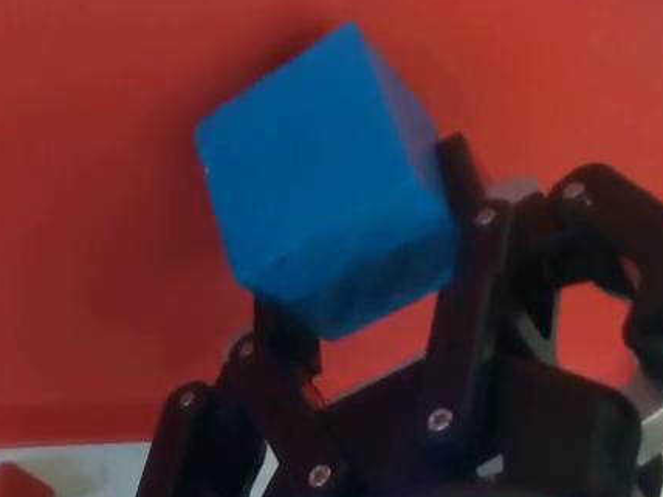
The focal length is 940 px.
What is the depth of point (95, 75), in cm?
25.5
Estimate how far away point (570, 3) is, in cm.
25.9
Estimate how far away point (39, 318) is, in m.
0.32
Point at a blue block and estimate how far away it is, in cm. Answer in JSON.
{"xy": [349, 183], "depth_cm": 20.0}
